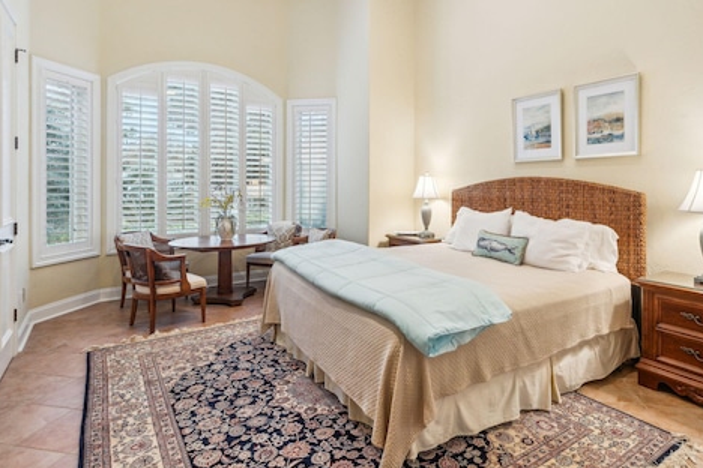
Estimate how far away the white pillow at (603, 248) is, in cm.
322.9
